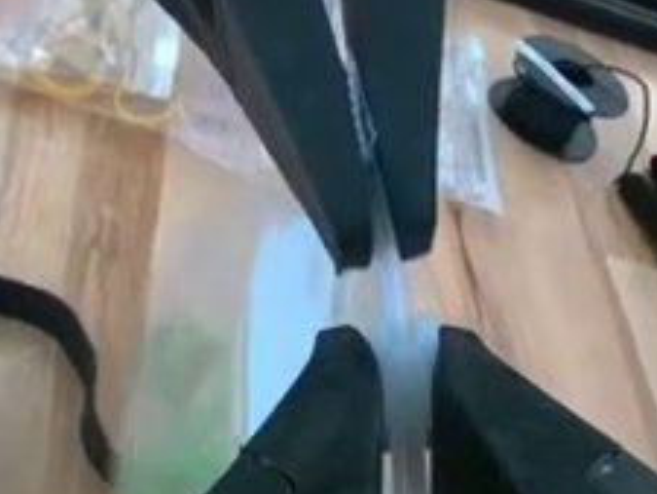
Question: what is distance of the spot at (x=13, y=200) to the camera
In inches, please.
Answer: I'd estimate 13.6 in.

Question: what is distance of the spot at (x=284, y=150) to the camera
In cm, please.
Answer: I'd estimate 10.9 cm.

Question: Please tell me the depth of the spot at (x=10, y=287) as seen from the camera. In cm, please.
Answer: Depth: 31.0 cm.

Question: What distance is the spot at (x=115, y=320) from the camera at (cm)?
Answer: About 32.8 cm from the camera.

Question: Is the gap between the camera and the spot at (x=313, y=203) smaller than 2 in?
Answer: No.

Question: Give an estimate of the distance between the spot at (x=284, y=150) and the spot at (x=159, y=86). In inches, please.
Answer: Roughly 11.7 in.

